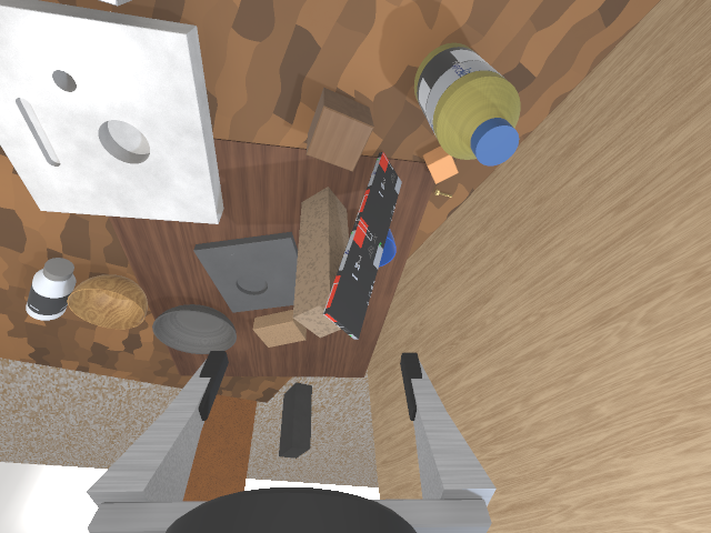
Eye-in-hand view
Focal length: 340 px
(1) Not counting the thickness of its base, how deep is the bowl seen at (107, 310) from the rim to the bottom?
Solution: 41 mm.
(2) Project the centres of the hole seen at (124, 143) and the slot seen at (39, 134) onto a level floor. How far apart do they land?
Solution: 73 mm.
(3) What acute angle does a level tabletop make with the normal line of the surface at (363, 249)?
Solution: 22 degrees.
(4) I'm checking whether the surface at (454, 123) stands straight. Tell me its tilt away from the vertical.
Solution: 35 degrees.
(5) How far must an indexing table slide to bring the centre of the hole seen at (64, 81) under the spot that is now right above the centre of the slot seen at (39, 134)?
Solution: 66 mm.
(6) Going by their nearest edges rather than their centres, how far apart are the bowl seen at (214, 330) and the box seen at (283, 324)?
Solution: 27 mm.
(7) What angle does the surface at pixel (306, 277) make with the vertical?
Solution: 0 degrees.
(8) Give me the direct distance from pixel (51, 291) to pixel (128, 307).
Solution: 94 mm.
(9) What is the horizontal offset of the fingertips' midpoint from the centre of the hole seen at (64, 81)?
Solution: 215 mm.
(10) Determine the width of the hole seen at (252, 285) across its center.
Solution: 47 mm.
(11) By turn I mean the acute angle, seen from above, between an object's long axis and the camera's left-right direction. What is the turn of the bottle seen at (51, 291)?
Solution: 50 degrees.
